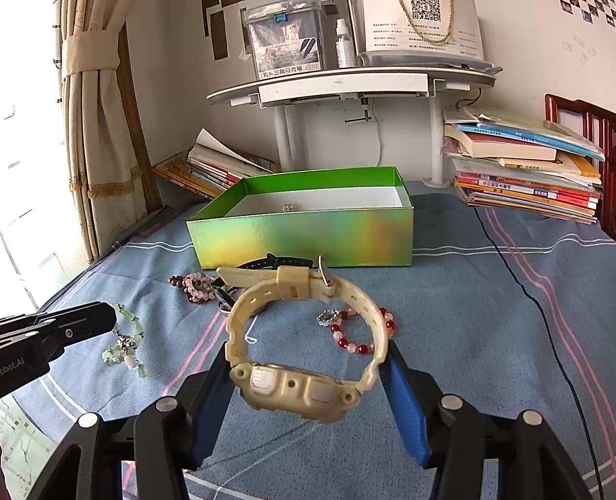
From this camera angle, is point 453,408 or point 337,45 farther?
point 337,45

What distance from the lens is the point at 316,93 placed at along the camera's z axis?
37.7cm

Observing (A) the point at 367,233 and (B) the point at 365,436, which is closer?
(B) the point at 365,436

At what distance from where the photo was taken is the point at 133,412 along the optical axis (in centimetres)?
18.4

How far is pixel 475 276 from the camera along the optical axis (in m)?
0.29

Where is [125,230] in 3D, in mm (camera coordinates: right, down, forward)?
(-402, -50, 552)

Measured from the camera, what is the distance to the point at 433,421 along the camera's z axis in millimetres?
66

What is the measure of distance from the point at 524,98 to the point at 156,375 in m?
0.88

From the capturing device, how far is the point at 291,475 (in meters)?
0.14

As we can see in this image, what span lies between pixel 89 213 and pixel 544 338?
714 millimetres

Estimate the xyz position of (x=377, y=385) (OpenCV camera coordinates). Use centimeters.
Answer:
(5.2, 9.9, 19.3)

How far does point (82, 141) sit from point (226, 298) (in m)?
0.45

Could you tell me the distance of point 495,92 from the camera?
0.51 m

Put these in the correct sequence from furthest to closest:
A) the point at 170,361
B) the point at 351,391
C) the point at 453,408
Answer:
1. the point at 170,361
2. the point at 351,391
3. the point at 453,408

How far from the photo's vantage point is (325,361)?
0.22 metres

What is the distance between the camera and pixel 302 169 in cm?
71.2

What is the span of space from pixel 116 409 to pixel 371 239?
31.3cm
